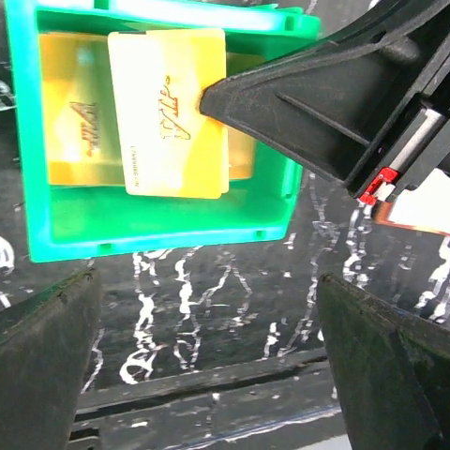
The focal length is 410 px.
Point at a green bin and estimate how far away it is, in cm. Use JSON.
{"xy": [25, 141], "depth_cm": 17.0}
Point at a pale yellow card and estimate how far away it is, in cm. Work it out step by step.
Location: (166, 112)
Edge pixels: (166, 30), (173, 196)
Span in the image = √((173 − 166)² + (196 − 30)²) = 166 px
True span ≈ 8.3 cm
Distance = focal length × true span ÷ span in the image = 410 × 8.3 ÷ 166 = 20.5 cm
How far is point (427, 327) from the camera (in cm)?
9.2
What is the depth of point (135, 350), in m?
0.340
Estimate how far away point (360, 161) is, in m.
0.186
